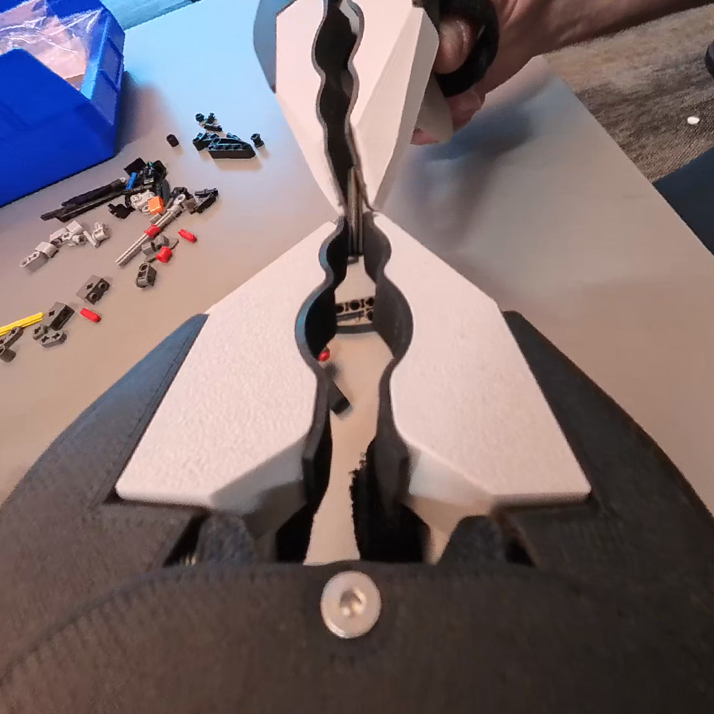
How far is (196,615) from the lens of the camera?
54 mm

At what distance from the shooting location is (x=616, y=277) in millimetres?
207

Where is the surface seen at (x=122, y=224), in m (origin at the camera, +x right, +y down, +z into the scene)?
(-0.169, -0.098, 0.331)

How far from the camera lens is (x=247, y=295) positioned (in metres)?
0.10

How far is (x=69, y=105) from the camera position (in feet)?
1.09

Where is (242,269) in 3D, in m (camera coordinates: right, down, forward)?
(-0.067, -0.054, 0.275)

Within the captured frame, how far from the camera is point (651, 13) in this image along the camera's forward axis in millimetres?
228

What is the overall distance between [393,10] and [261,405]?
0.14 metres

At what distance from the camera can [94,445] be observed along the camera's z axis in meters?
0.07

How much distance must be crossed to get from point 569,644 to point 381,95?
0.14 m

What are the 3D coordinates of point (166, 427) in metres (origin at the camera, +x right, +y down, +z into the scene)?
(-0.029, 0.010, 0.075)

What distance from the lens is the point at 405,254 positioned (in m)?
0.11

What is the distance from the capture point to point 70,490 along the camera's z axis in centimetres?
6.8

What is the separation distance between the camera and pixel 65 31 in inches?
16.05

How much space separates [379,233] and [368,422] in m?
0.11
